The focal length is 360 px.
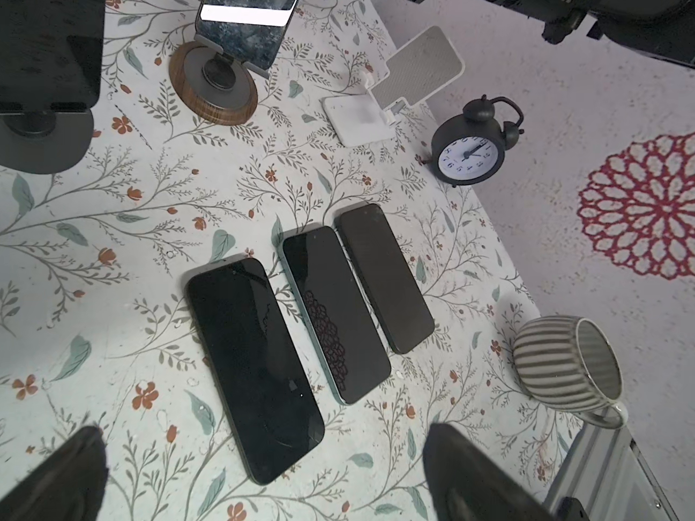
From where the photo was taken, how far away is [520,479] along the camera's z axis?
44.5cm

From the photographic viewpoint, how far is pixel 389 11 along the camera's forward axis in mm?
671

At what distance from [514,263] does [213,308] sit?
55.0 centimetres

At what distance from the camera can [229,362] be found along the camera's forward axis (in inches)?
10.16

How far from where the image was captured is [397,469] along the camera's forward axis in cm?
34.0

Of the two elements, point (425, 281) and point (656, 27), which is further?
point (425, 281)

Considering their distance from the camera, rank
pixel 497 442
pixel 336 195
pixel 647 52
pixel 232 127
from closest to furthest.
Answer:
pixel 647 52 → pixel 232 127 → pixel 336 195 → pixel 497 442

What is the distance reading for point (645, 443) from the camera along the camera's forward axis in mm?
635

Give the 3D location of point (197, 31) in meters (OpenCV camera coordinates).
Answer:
(-0.121, -0.175, 0.266)

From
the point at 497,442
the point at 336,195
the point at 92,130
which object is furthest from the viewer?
the point at 497,442

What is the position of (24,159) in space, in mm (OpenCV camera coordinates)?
(-223, -66, 207)

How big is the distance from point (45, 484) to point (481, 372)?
0.459 metres

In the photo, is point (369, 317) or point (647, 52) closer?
point (647, 52)

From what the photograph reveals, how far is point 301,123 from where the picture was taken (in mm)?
406

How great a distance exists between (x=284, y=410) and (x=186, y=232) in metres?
0.153

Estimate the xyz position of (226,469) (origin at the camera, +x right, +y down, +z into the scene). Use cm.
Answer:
(-8.4, 13.4, 24.2)

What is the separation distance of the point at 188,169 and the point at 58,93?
117mm

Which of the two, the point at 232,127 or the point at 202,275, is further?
the point at 232,127

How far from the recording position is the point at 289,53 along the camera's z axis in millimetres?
434

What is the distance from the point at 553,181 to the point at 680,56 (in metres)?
0.364

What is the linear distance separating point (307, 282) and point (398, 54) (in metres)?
0.282

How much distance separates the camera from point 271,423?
0.267 m

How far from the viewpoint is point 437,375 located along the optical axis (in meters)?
0.415
